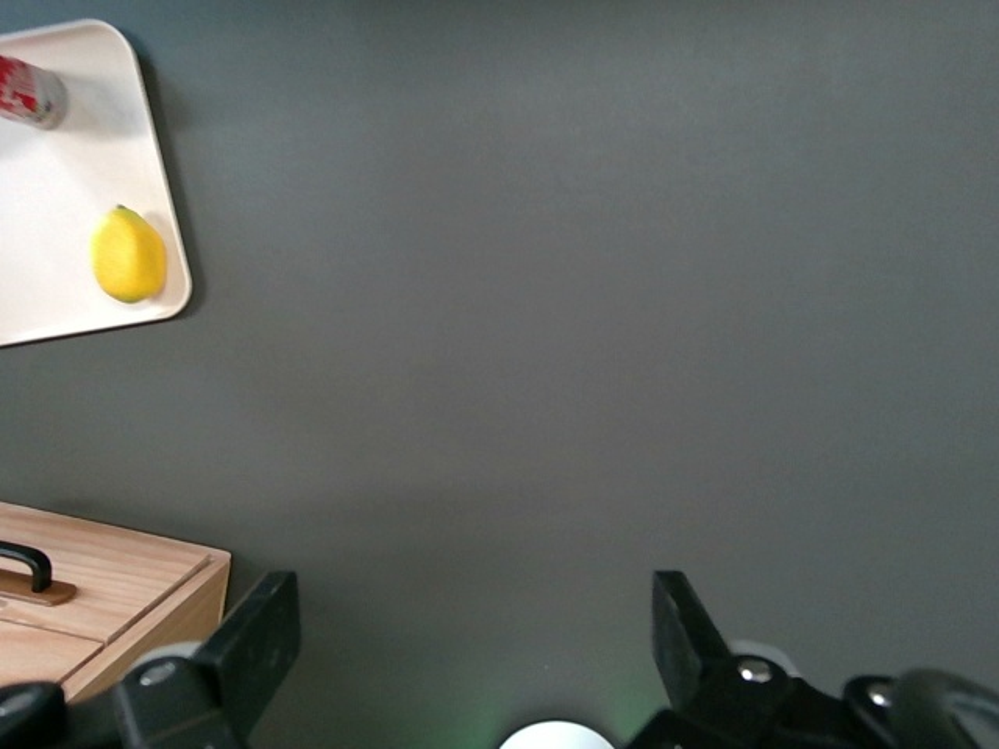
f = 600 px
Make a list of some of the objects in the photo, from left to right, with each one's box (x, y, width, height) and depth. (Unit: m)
white tray: [0, 20, 192, 326]; 0.558 m
wooden box: [0, 502, 229, 199]; 0.519 m
yellow lemon: [91, 206, 74, 97]; 0.527 m

